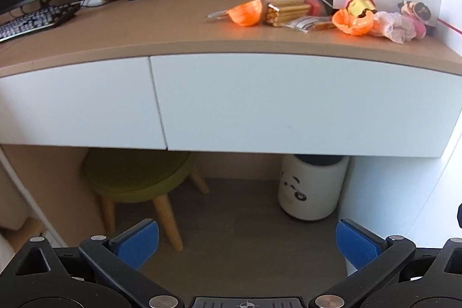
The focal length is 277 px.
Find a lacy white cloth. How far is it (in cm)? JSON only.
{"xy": [394, 26], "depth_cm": 43.7}
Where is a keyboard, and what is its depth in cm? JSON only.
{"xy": [27, 22], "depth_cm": 79.0}
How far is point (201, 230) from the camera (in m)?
1.395
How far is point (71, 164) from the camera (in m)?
1.152
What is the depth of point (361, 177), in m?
1.088
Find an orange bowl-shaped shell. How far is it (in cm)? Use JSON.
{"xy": [245, 13], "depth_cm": 51.0}
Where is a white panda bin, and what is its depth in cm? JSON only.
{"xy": [311, 186], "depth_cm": 121.0}
